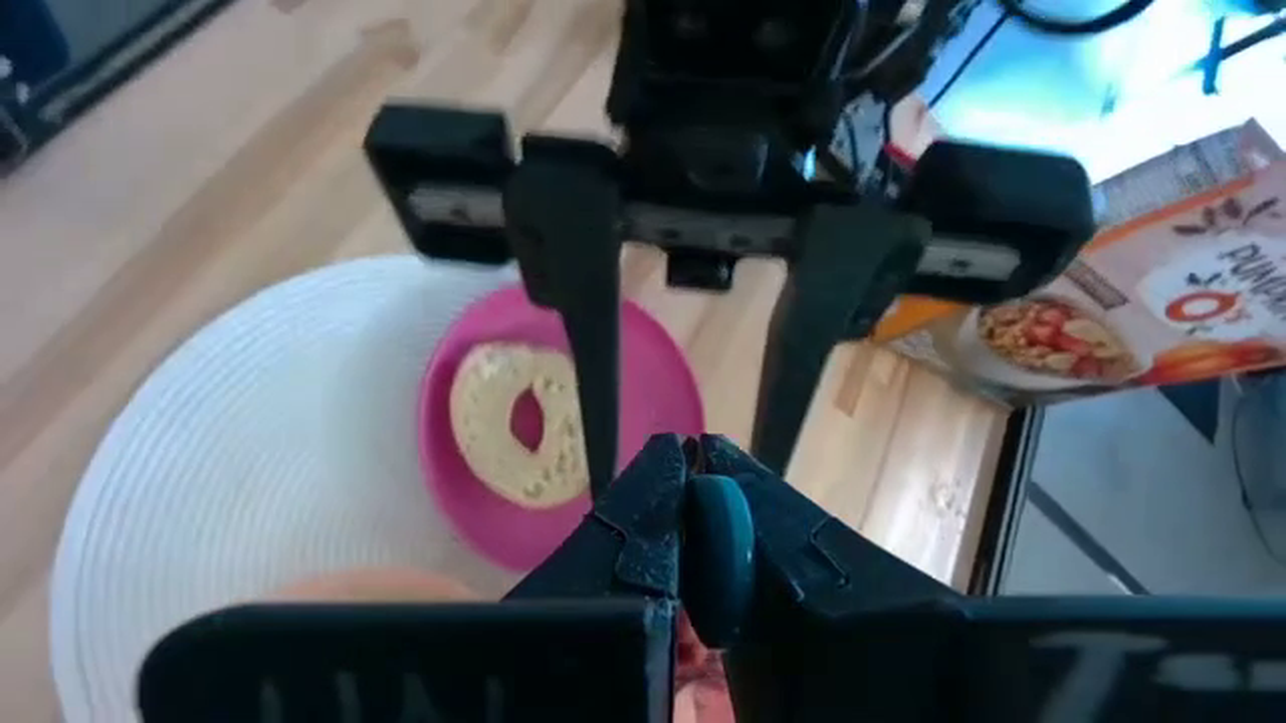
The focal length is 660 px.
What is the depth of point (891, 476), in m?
0.579
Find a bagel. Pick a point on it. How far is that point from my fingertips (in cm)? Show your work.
Where the fingertips would meet: at (706, 475), depth ~ 10.9 cm
Bagel: at (537, 478), depth ~ 40.0 cm
Ahead = object depth - fingertip depth = 40.0 - 10.9 = 29.1 cm
Right of the fingertips ~ -7.5 cm
Down from the fingertips ~ 5.2 cm
Total distance = sqrt(ahead**2 + right**2 + down**2) = sqrt(29.1**2 + (-7.5)**2 + 5.2**2) = 30.5 cm
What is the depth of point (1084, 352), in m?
0.536
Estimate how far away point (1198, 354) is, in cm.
49.1
